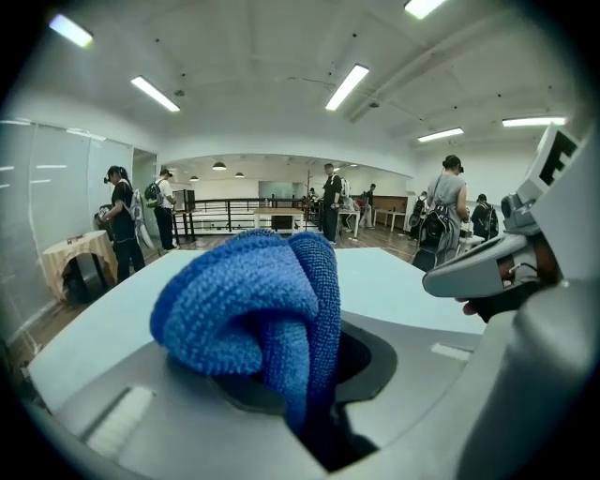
Q1. depth of the point at (x=293, y=187)
A1. 5.04 m

Q2. Quick one: depth of the point at (x=380, y=141)?
A2. 3.61 m

Q3. Work out how far the point at (x=308, y=157) is from the point at (x=293, y=187).
A3. 1.56 m

Q4. Find the depth of the point at (x=365, y=146).
A4. 3.62 m

Q5. At what distance from the camera does the point at (x=308, y=157) appear?
A5. 3.59 m

Q6. distance camera the point at (x=362, y=139)
A6. 3.53 m

